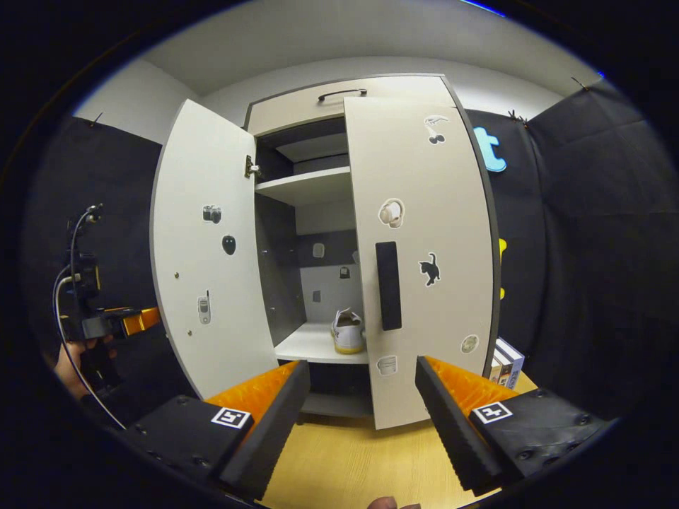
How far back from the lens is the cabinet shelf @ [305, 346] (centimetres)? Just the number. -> 52.3
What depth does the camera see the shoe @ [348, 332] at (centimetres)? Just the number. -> 47.4
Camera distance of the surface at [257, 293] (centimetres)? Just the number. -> 46.1
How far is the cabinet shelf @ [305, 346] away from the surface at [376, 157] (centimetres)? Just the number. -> 51.0
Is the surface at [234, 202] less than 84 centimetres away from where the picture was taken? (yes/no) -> yes
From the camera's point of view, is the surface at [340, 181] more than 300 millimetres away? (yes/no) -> yes
